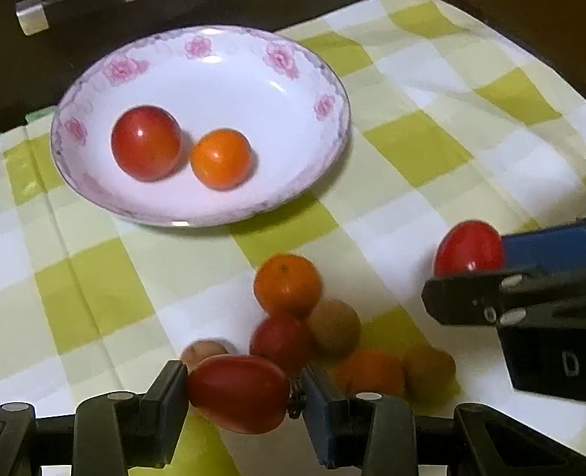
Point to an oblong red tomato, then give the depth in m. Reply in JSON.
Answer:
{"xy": [240, 392], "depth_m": 0.140}

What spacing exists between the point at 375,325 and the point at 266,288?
61 millimetres

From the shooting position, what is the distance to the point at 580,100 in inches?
13.82

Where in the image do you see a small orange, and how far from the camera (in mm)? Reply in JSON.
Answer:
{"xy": [222, 158], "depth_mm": 264}

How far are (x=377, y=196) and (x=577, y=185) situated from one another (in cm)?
14.9

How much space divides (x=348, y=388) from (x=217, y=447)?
0.065 m

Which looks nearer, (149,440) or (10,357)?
(149,440)

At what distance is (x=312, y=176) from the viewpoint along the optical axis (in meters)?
0.256

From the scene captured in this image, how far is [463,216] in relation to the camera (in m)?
0.286

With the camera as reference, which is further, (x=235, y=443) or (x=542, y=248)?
(x=235, y=443)

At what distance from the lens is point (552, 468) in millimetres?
68

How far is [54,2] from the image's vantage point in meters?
0.262

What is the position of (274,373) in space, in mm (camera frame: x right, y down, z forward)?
(-5, 42, 146)

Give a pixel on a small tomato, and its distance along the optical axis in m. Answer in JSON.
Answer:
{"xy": [280, 342], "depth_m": 0.213}

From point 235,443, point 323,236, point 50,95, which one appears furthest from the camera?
point 50,95

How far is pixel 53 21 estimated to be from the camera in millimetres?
272

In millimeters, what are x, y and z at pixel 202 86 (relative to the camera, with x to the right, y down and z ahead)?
(-64, -110, 334)

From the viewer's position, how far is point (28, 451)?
0.253 feet

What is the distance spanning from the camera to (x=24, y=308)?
0.236 metres

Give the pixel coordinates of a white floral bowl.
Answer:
[301, 169]

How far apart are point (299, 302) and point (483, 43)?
0.989ft
